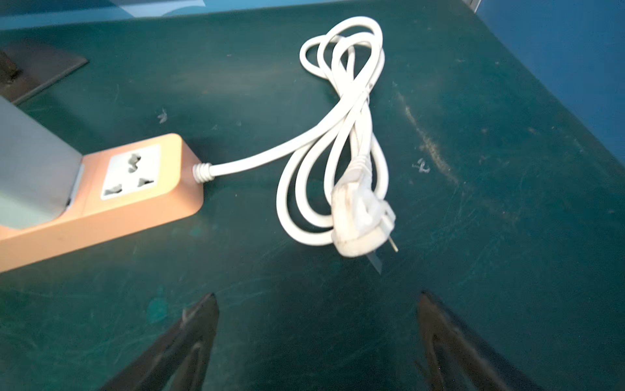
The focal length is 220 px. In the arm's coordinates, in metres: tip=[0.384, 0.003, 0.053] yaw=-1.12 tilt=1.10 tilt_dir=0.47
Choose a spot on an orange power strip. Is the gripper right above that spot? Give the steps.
Orange power strip: pixel (101, 202)
Where the gripper would land: (315, 321)
Gap right in the image ≈ -0.131 m
Gap up in the image ≈ 0.053 m
Image right, in the arm's axes = (cos(yaw), sin(yaw)) = (cos(-1.12), sin(-1.12)) = (0.436, -0.900)
Image up, in the arm's axes = (-sin(yaw), cos(yaw)) = (0.900, 0.436)
Move = gap right * image right + gap up * image up = -0.131 * (0.436, -0.900) + 0.053 * (0.900, 0.436) = (-0.009, 0.141) m
New position = tip + move = (0.384, 0.003) + (-0.009, 0.141) = (0.375, 0.144) m
Length of the move = sqrt((-0.009)^2 + 0.141^2) = 0.141 m
Lined up (within 0.02 m)? 0.141 >= 0.02, so no
